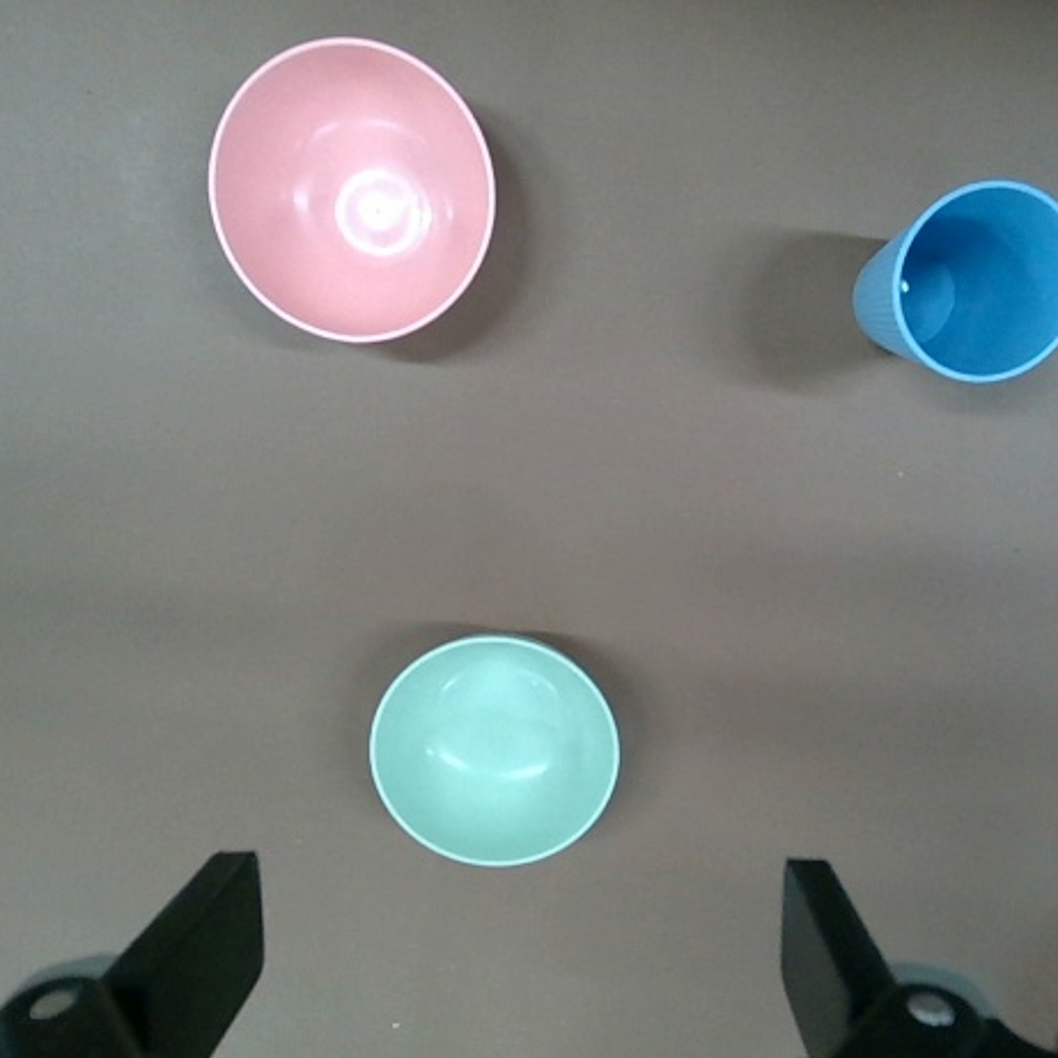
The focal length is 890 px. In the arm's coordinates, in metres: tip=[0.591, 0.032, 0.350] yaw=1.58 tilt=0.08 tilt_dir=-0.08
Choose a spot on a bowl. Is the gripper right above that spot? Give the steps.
Bowl: pixel (349, 159)
Spot straight below the gripper: (567, 538)
Offset right in the image ≈ -0.107 m
Offset up in the image ≈ 0.201 m
Image right, in the arm's axes = (cos(yaw), sin(yaw)) = (cos(1.58), sin(1.58)) = (-0.009, 1.000)
Image up, in the arm's axes = (-sin(yaw), cos(yaw)) = (-1.000, -0.009)
Move = offset right · image right + offset up · image up = -0.107 · (-0.009, 1.000) + 0.201 · (-1.000, -0.009) = (-0.200, -0.109) m
New position = tip + move = (0.591, 0.032) + (-0.200, -0.109) = (0.391, -0.077) m
Distance to move = √((-0.200)² + (-0.109)²) = 0.228 m
Lined up (within 0.02 m)? 0.228 ≥ 0.02, so no
